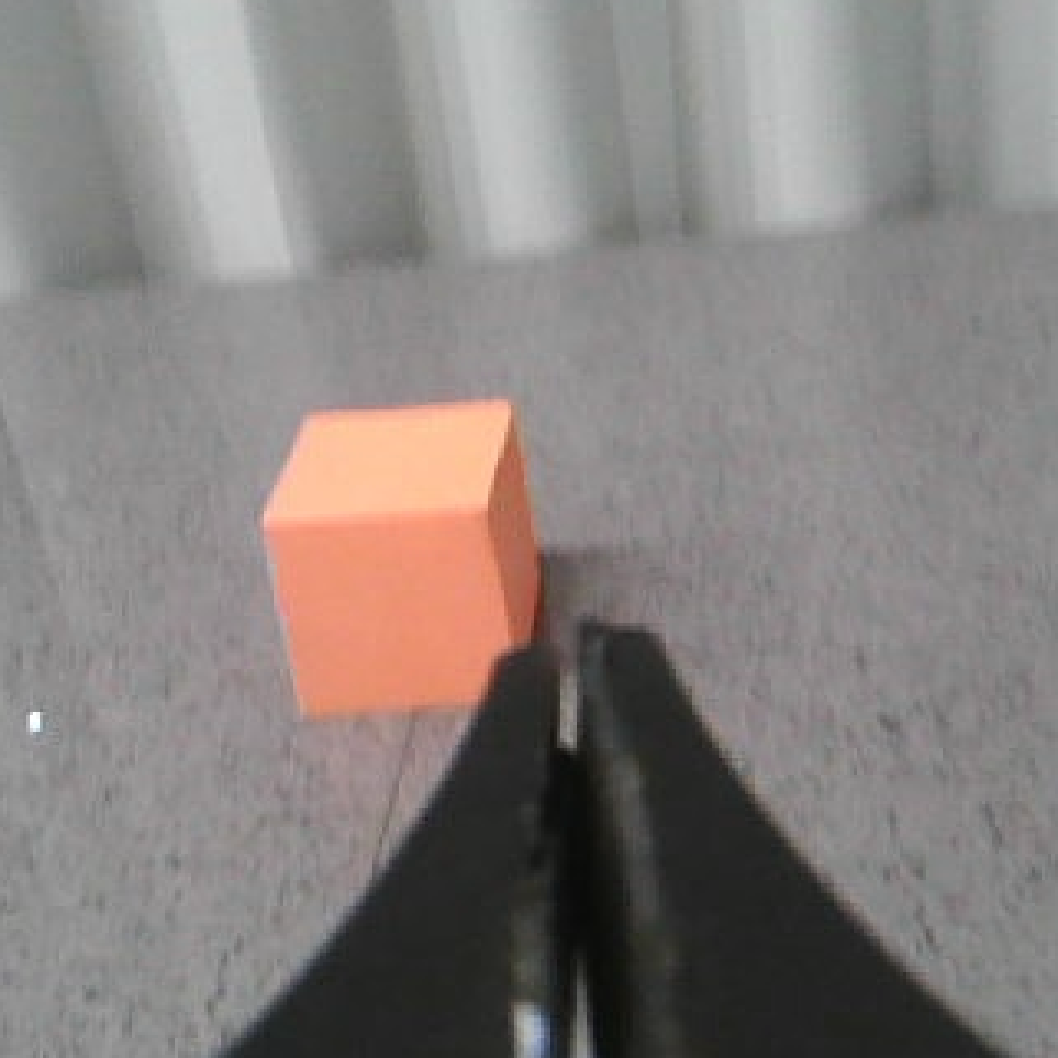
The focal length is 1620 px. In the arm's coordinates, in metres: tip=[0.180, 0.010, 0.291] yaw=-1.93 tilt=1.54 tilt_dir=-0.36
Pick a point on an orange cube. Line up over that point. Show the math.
Orange cube: pixel (400, 558)
Where the gripper would land: below the picture
Error right in the picture ≈ -0.062 m
Error up in the picture ≈ 0.268 m
Picture right, in the arm's axes = (cos(yaw), sin(yaw)) = (cos(-1.93), sin(-1.93)) = (-0.352, -0.936)
Picture up, in the arm's axes = (-sin(yaw), cos(yaw)) = (0.936, -0.352)
Move = error right * picture right + error up * picture up = -0.062 * (-0.352, -0.936) + 0.268 * (0.936, -0.352) = (0.273, -0.036) m
New position = tip + move = (0.180, 0.010) + (0.273, -0.036) = (0.453, -0.026) m
Distance to move = sqrt(0.273^2 + (-0.036)^2) = 0.275 m
Lined up already (within 0.02 m)? 0.275 >= 0.02, so no
